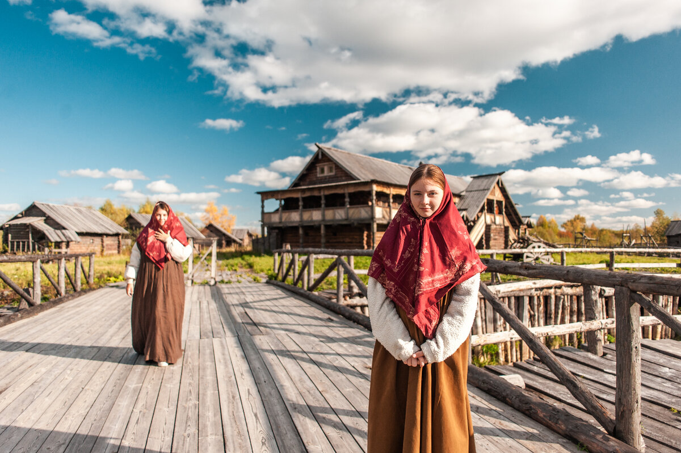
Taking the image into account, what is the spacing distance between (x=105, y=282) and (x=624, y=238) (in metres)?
36.2

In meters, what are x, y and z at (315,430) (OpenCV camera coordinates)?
(-0.17, 1.37, 2.37)

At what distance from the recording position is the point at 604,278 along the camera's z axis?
228 cm

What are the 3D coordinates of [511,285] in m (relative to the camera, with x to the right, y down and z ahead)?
(2.91, 1.00, 5.98)

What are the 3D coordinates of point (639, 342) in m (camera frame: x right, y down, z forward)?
(1.85, 0.72, 2.18)

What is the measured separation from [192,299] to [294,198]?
20.8 m

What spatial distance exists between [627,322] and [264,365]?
9.96 ft

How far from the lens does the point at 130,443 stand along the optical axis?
222cm

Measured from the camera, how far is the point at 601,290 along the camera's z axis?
572 centimetres

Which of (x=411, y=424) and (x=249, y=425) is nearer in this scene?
(x=411, y=424)

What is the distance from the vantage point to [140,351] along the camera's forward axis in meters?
3.87

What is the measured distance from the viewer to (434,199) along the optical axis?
1.65 meters

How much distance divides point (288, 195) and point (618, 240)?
46.4m

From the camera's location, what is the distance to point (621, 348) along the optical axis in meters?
2.19

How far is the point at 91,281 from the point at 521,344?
1087 cm

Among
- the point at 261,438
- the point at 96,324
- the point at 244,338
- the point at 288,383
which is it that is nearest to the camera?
the point at 261,438

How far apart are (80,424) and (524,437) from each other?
2.98 metres

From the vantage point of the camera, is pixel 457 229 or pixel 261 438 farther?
pixel 261 438

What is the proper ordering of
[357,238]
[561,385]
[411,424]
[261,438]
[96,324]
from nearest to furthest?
[411,424]
[261,438]
[561,385]
[96,324]
[357,238]

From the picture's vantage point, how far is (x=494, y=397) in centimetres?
282

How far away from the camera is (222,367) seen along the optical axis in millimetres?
3562

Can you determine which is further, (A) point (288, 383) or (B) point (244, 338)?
(B) point (244, 338)

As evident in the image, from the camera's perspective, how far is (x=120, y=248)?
32125 millimetres
